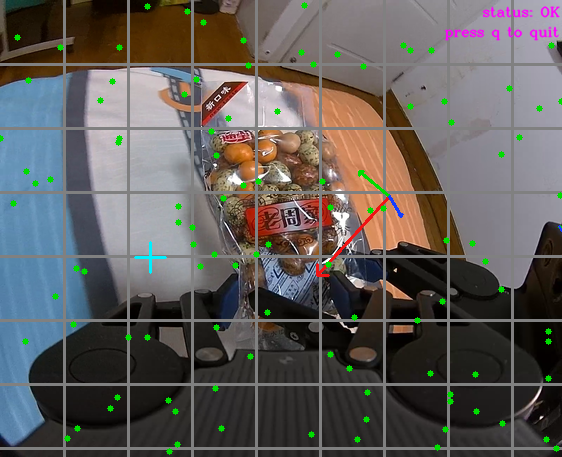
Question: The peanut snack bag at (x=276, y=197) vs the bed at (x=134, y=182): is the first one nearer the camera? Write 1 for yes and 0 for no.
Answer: 1

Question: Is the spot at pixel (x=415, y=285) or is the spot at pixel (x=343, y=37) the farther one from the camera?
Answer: The spot at pixel (x=343, y=37).

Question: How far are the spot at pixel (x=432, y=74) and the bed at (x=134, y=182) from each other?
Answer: 173.9 cm.

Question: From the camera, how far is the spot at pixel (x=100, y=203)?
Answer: 22.3 cm.

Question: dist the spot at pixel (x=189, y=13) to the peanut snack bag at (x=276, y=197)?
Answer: 149.7 cm.

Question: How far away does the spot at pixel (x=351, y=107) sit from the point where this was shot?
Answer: 50.3 cm.

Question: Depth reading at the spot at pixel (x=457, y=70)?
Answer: 113.8 cm.

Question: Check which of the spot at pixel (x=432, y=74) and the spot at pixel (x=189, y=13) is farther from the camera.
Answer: The spot at pixel (x=432, y=74).

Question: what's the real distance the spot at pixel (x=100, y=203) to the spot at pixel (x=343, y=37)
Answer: 131.5 cm.

